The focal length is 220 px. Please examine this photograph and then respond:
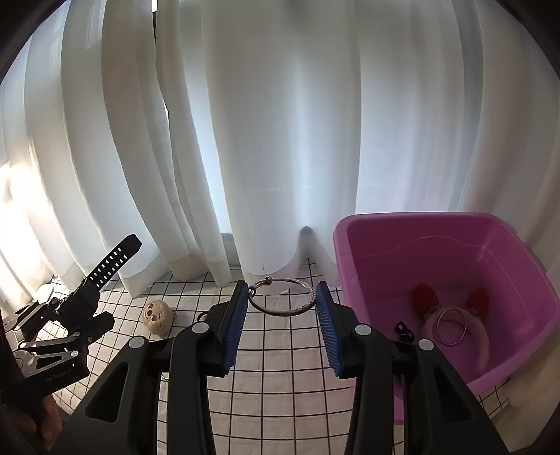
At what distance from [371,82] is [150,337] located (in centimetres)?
58.9

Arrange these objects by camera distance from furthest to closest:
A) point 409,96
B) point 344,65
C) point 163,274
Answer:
point 163,274, point 409,96, point 344,65

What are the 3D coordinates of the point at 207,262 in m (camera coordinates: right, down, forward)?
(-0.148, 0.046, 0.411)

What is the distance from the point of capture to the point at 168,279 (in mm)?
470

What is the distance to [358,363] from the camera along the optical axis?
0.062 metres

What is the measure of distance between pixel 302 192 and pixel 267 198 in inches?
4.20

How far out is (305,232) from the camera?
0.440 metres

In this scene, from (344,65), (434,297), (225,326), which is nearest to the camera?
(225,326)

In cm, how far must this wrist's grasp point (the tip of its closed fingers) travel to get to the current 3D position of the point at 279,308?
28.0

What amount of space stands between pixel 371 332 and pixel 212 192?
1.132 ft

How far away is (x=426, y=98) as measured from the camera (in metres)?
0.218

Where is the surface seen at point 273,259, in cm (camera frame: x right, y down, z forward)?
(-1.4, 3.4, 36.1)

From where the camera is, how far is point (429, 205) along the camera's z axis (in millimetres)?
299

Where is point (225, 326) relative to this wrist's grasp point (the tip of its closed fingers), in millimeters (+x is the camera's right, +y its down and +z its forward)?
(-23, -2, -50)

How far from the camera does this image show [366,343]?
0.217 ft

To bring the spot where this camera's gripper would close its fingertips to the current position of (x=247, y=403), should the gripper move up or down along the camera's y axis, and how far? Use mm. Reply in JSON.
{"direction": "down", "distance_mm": 210}

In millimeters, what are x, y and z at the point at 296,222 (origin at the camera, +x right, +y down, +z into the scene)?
(27, -30, 382)

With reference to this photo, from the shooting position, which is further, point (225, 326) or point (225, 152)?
point (225, 152)

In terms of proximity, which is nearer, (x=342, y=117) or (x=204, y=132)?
(x=342, y=117)

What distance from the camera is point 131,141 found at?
0.256m

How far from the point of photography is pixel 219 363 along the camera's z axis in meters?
0.063

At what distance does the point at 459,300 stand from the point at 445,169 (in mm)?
282

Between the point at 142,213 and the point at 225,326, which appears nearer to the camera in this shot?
the point at 225,326

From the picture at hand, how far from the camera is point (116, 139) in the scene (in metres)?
0.238

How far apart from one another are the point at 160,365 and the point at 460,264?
478 mm

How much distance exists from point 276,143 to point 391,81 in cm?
20.4

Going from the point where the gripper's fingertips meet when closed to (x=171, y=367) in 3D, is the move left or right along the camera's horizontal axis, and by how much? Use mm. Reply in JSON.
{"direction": "left", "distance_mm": 36}
